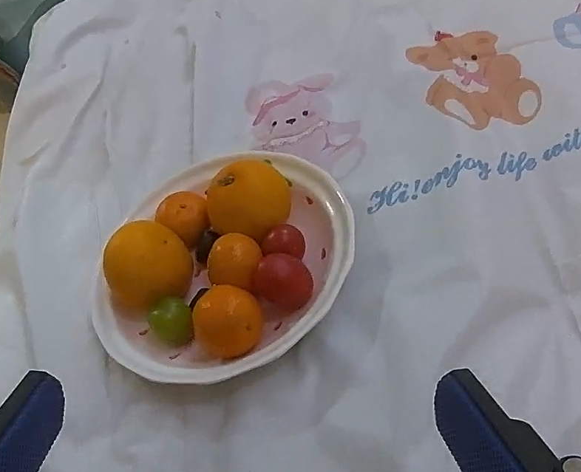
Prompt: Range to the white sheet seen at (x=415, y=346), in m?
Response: about 0.237 metres

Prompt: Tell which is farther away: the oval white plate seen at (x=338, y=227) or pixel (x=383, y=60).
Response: pixel (x=383, y=60)

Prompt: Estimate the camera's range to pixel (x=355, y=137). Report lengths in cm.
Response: about 35.6 centimetres

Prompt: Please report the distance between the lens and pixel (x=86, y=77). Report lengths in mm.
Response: about 525 millimetres

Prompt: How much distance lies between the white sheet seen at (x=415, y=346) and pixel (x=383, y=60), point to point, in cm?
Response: about 27.4 centimetres

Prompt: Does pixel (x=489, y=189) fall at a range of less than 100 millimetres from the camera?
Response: nope

